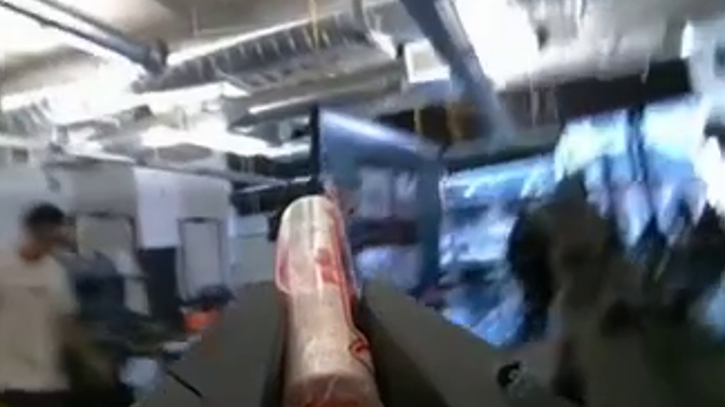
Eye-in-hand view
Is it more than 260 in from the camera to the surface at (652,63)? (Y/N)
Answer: N
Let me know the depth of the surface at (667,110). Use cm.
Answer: Depth: 443.9 cm.
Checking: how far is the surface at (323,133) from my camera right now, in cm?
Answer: Estimated at 127.5 cm.
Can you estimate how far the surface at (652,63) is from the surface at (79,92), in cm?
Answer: Best guess: 355.5 cm.
